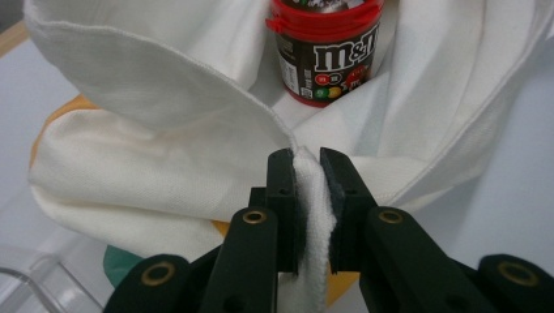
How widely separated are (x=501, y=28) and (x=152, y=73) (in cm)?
19.7

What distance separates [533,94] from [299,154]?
0.186 metres

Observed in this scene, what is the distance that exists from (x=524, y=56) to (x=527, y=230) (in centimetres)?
9.2

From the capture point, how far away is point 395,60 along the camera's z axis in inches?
6.65

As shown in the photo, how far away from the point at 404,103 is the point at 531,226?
9.1 centimetres

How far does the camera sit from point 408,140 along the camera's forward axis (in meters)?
0.141

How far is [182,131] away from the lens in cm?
11.6

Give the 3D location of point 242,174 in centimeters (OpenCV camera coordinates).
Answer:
(-1.3, 0.7, 11.3)

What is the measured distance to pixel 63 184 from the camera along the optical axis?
0.358ft

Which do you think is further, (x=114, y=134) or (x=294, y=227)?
(x=114, y=134)

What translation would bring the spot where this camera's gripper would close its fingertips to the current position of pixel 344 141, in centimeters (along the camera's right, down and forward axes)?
(2.8, -1.5, 4.9)

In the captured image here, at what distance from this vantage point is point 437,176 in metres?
0.117

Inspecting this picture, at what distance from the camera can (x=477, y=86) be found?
157mm

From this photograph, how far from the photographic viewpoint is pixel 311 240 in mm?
78

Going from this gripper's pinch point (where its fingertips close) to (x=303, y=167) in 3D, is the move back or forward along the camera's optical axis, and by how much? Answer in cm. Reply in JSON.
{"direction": "back", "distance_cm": 2.0}

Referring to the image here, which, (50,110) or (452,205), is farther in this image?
(50,110)

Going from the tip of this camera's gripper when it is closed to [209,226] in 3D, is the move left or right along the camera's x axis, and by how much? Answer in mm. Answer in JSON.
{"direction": "left", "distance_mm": 36}

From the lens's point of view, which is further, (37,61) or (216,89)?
(37,61)

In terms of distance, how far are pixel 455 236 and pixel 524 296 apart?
0.113 meters

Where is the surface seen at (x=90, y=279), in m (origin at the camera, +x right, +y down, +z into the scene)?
(-0.107, 0.071, 0.162)

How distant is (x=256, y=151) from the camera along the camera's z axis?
115 mm

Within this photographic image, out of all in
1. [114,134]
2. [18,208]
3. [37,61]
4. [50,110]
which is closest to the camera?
[114,134]

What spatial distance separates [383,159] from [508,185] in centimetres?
9.1

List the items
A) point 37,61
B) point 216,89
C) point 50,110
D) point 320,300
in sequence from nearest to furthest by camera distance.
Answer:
point 320,300, point 216,89, point 50,110, point 37,61

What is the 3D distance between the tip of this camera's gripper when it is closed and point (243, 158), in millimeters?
25

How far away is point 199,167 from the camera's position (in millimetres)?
114

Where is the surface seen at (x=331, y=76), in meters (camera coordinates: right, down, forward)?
(0.034, -0.049, 0.173)
